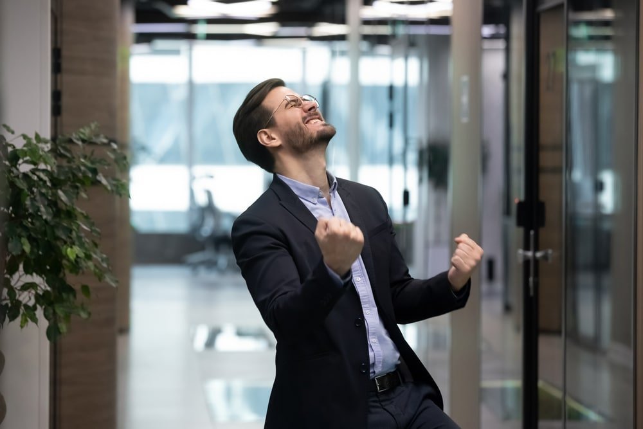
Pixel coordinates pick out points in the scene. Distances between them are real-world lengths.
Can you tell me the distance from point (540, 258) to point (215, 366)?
3.22 m

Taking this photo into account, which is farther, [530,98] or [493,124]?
[493,124]

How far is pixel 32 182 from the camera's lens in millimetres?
2852

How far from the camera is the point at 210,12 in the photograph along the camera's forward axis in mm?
12141

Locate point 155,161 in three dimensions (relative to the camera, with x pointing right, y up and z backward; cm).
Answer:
(-269, 86, -1377)

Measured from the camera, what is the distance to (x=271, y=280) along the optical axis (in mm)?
1959

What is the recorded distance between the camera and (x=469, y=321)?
3.62 meters

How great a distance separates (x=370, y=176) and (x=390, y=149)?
1544 millimetres

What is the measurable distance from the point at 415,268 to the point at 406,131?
898mm

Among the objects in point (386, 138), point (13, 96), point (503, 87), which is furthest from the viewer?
point (503, 87)

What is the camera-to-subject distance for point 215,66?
13969 mm

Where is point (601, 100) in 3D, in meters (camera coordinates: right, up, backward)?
(1.27, 0.52, -3.85)

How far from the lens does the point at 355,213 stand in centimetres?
226

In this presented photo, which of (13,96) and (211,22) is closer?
(13,96)

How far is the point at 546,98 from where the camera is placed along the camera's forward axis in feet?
12.5

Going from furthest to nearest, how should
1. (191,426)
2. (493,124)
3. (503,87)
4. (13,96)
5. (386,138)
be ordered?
(493,124) > (503,87) > (386,138) > (191,426) > (13,96)

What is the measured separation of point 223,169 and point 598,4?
10.5 m

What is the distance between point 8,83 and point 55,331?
3.59 ft

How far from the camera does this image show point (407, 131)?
5176 millimetres

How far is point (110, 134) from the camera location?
3.90 meters

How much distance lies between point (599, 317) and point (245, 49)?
35.0ft

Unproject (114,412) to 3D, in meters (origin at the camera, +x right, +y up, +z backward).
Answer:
(-0.97, -0.93, -3.99)

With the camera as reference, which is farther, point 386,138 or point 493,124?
point 493,124
